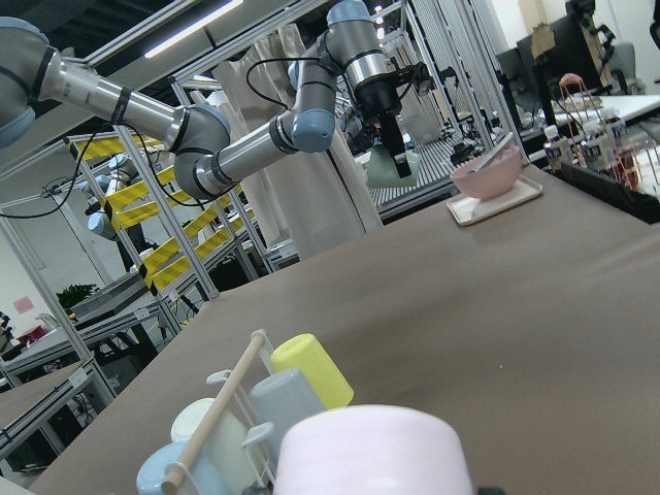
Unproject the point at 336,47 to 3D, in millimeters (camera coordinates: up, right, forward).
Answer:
(330, 11, 792)

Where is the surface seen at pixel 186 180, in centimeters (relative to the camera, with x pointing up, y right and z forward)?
(13.0, -28.8, 95.0)

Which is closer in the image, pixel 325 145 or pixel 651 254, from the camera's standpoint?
pixel 651 254

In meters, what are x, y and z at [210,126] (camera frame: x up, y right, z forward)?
(0.241, -0.241, 0.961)

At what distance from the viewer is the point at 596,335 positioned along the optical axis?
1.675 ft

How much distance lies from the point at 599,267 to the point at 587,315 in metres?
0.106

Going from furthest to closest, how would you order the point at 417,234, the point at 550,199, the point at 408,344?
the point at 417,234 → the point at 550,199 → the point at 408,344

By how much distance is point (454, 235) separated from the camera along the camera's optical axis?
993 millimetres

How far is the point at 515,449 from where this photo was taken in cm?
43.1

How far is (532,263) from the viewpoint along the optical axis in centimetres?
72.8

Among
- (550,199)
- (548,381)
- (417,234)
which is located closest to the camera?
(548,381)

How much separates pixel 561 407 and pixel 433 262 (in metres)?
0.494

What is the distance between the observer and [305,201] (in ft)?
5.857

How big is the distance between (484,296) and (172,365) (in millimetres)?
830

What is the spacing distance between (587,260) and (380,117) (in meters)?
0.386

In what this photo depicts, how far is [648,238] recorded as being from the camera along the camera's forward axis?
0.628 m

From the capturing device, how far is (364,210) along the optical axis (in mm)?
1757

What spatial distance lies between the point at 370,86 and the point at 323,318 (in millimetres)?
458

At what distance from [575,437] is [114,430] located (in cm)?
91.8

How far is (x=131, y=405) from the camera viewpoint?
42.82 inches

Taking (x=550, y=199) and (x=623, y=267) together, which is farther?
(x=550, y=199)

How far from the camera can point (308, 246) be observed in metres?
1.818

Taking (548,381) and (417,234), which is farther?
(417,234)
